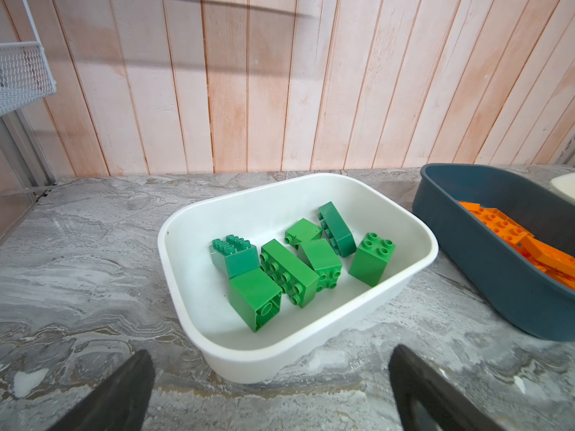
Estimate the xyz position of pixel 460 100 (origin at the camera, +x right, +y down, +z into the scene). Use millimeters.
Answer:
(359, -224, 540)

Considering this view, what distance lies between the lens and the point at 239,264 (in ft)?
0.708

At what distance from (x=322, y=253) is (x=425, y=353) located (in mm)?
120

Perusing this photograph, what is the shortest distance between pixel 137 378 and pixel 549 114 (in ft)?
2.934

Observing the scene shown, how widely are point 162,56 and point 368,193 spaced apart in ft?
1.173

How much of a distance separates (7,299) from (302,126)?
46.0 cm

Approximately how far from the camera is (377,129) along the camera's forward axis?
1.718 ft

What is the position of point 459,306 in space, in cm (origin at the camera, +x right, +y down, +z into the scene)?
(17.9, 9.0, 26.5)

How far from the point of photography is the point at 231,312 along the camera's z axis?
0.727 feet

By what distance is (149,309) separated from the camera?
213mm

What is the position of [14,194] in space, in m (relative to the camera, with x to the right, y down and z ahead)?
(-0.403, -0.030, 0.328)

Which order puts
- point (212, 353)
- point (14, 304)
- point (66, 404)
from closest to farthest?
point (212, 353)
point (66, 404)
point (14, 304)

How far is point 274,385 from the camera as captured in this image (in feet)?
0.600

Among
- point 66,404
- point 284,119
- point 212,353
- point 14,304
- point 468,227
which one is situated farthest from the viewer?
point 284,119

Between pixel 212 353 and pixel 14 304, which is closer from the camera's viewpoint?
pixel 212 353

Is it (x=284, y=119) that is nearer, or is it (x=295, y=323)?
(x=295, y=323)

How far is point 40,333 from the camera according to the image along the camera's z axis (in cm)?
18.6

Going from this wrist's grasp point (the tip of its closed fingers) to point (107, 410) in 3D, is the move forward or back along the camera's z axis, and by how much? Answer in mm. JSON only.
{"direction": "back", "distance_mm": 29}

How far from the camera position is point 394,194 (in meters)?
0.441

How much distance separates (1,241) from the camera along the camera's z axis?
0.847ft

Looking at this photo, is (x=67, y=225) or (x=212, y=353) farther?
(x=67, y=225)

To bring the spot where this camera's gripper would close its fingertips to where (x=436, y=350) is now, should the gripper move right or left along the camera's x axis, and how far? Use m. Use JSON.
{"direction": "right", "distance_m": 0.140}

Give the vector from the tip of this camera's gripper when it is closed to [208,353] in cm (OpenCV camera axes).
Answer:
(-3.8, 2.0, 4.0)

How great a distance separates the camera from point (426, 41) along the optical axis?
1.514ft

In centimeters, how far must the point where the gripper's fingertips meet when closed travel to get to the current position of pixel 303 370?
12.3

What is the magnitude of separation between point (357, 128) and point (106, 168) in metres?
0.484

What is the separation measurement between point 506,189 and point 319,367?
0.400 m
